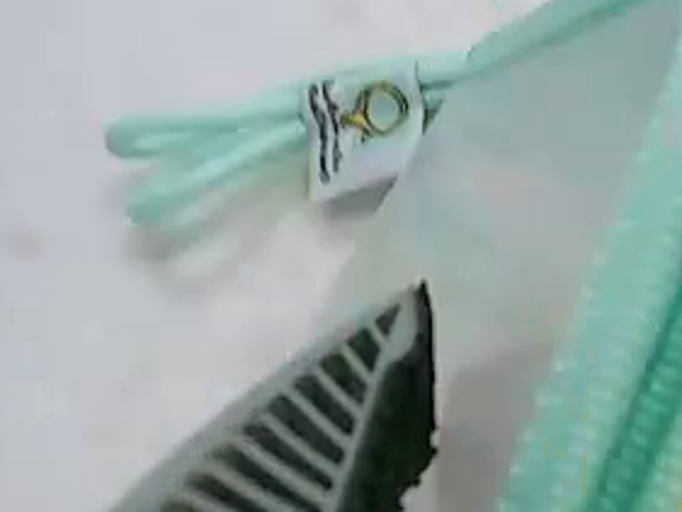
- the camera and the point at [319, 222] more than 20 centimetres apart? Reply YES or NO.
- YES.
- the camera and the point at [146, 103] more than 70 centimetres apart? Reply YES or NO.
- NO.
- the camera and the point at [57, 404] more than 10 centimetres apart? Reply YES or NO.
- YES.
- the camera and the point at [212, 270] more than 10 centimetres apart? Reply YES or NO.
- YES.
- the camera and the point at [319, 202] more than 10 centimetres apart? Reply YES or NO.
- YES.
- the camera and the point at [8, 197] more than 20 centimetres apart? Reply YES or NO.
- YES.
